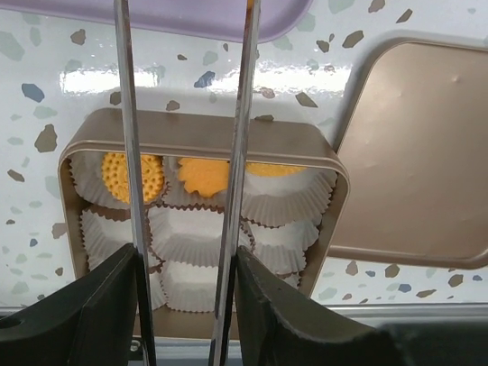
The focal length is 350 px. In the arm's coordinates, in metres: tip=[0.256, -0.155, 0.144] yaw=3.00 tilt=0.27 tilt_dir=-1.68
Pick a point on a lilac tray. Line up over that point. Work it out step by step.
Lilac tray: pixel (192, 4)
Going straight down, the gripper lands at: (194, 129)
Offset right in the image ≈ -0.001 m
Offset up in the image ≈ 0.082 m
Image right, in the arm's axes = (cos(yaw), sin(yaw)) = (cos(3.00), sin(3.00)) = (-0.990, 0.141)
Image up, in the arm's axes = (-sin(yaw), cos(yaw)) = (-0.141, -0.990)
Move = offset right * image right + offset up * image up = -0.001 * (-0.990, 0.141) + 0.082 * (-0.141, -0.990) = (-0.011, -0.081) m
Goal = tip + move = (0.256, -0.155) + (-0.011, -0.081) = (0.245, -0.236) m
Distance to move = sqrt((-0.011)^2 + (-0.081)^2) = 0.082 m
Lined up before the move (within 0.02 m)? 0.082 >= 0.02, so no
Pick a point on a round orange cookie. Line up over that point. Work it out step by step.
Round orange cookie: pixel (254, 169)
Going straight down, the gripper lands at: (194, 129)
Offset right in the image ≈ 0.045 m
Offset up in the image ≈ -0.026 m
Image right, in the arm's axes = (cos(yaw), sin(yaw)) = (cos(3.00), sin(3.00)) = (-0.990, 0.141)
Image up, in the arm's axes = (-sin(yaw), cos(yaw)) = (-0.141, -0.990)
Move = offset right * image right + offset up * image up = 0.045 * (-0.990, 0.141) + (-0.026) * (-0.141, -0.990) = (-0.041, 0.032) m
Goal = tip + move = (0.256, -0.155) + (-0.041, 0.032) = (0.215, -0.123) m
Distance to move = sqrt((-0.041)^2 + 0.032^2) = 0.052 m
Lined up before the move (within 0.02 m)? 0.052 >= 0.02, so no
